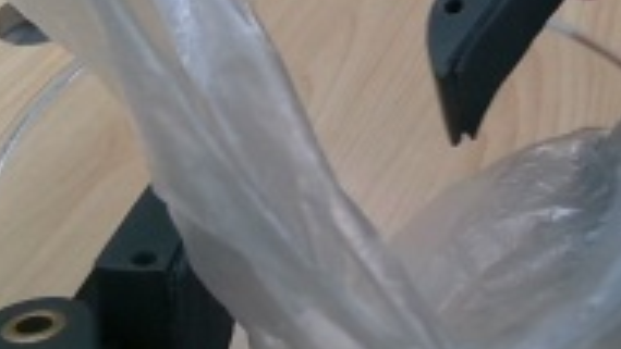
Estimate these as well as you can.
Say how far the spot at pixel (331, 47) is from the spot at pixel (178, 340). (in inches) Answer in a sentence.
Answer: The distance of the spot at pixel (331, 47) from the spot at pixel (178, 340) is about 14.0 inches.
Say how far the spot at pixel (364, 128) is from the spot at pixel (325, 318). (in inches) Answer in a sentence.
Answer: The distance of the spot at pixel (364, 128) from the spot at pixel (325, 318) is about 12.0 inches.
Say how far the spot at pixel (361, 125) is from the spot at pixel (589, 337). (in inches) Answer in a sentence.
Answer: The distance of the spot at pixel (361, 125) from the spot at pixel (589, 337) is about 12.1 inches.
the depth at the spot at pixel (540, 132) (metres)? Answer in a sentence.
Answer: In camera coordinates, the spot at pixel (540, 132) has a depth of 0.381 metres.
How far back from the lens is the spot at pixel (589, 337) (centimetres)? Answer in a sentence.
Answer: From where the picture was taken, the spot at pixel (589, 337) is about 7.5 centimetres away.
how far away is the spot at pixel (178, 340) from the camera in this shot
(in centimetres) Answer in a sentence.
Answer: The spot at pixel (178, 340) lies at roughly 7.9 centimetres from the camera.
